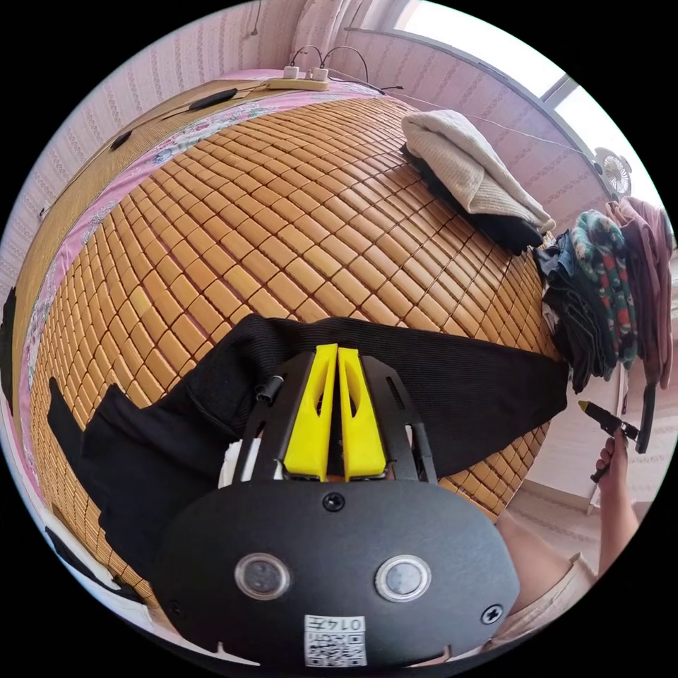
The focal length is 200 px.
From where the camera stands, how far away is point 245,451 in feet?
0.205

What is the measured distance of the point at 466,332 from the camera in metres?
0.222

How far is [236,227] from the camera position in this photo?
7.40 inches

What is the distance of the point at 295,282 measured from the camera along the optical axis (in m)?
0.191

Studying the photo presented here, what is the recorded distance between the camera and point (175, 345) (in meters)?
0.159

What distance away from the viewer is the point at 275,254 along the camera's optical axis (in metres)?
0.191

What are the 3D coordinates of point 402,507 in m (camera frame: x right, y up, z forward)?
(0.017, -0.045, 0.043)

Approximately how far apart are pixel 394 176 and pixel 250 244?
0.831 feet

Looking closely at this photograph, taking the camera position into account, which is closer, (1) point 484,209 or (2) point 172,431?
(2) point 172,431

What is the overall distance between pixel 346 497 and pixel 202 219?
0.980 feet

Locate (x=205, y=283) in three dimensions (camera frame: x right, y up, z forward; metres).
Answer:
(-0.144, 0.065, 0.173)

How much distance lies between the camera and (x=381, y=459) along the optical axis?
6.2 centimetres

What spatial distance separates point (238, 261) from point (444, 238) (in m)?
0.275

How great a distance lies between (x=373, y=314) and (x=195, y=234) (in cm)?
23.4

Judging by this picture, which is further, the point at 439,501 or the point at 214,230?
the point at 214,230

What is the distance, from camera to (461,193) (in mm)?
201

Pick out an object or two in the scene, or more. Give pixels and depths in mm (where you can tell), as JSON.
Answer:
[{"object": "folded cream sweater", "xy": [473, 169]}, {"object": "black long sleeve", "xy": [452, 395]}, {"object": "bamboo mat", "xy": [268, 233], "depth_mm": 193}, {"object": "power strip", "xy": [296, 83]}]

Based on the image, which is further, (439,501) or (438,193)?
(438,193)
